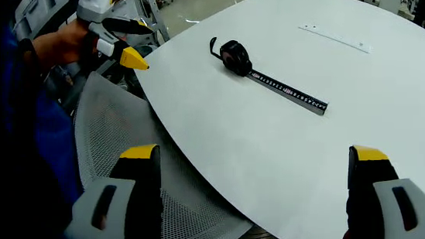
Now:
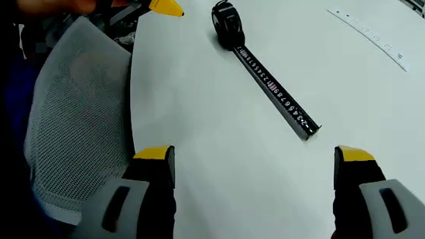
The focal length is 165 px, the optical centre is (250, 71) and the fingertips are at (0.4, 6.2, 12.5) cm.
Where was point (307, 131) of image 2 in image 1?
[322, 109]
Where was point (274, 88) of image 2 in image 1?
[289, 91]
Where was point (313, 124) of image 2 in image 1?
[323, 103]
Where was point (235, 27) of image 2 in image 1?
[246, 58]
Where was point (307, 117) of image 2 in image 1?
[318, 100]
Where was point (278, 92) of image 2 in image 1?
[293, 93]
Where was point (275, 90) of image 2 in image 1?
[290, 93]
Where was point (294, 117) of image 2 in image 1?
[310, 104]
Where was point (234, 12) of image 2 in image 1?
[242, 47]
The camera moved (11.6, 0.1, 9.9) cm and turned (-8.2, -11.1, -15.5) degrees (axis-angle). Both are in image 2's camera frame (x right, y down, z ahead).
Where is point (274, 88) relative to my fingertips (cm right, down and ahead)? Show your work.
In image 1: (289, 91)
Lens distortion: small
Without the rotation = (289, 91) rotated by (8.2, 11.1, 15.5) degrees = (320, 83)
Shift in x = 320 - 274 = 46 px
Pixels from centre = 320 - 250 = 70 px
Depth = (focal length * move right - pixels from centre * move ahead) / shift = (165 * 11.6 - 70 * 9.9) / 46 = (1914 - 693) / 46 = 1221 / 46 = 26.5 cm
Right of the camera = (x - centre x) * depth / focal length = (274 - 250) * 26.5 / 165 = 3.9 cm
Down from the camera = (y - centre y) * depth / focal length = (88 - 71) * 26.5 / 165 = 2.7 cm
Offset = (right, down, depth) - fingertips = (3.9, 2.7, 26.5) - (0.4, 6.2, 12.5) = (3.5, -3.5, 14.0) cm
Between the fingers? no
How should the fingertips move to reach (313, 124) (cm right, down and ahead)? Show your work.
In image 1: (323, 103)
Lens distortion: too large to triangulate
Depth ≈ 21.1 cm
Right of the camera ≈ 8.9 cm
Down from the camera ≈ 7.5 cm
Offset = (right, down, depth) - fingertips = (8.9, 7.5, 21.1) - (0.4, 6.2, 12.5) = (8.5, 1.3, 8.6) cm
Between the fingers? no
